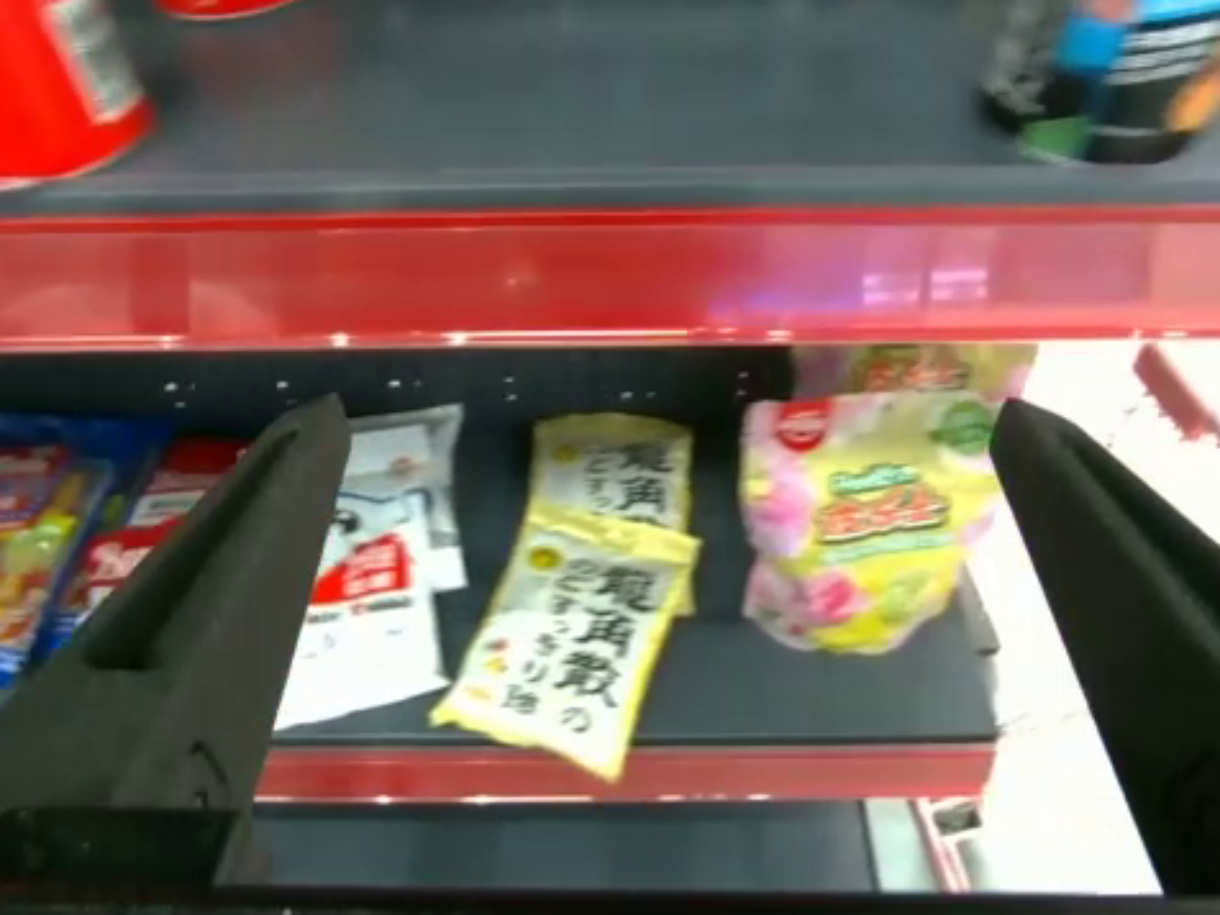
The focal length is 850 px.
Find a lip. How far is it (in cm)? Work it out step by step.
Location: (606, 275)
Endpoints: (604, 213), (605, 342)
Span in the image = sqrt((605 - 604)^2 + (342 - 213)^2) = 129 px
Real span: about 3.8 cm
Distance from the camera = focal length * real span / span in the image = 850 * 3.8 / 129 = 25.0 cm
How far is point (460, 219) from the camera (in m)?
0.247
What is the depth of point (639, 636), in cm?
58.5
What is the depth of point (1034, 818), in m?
0.935
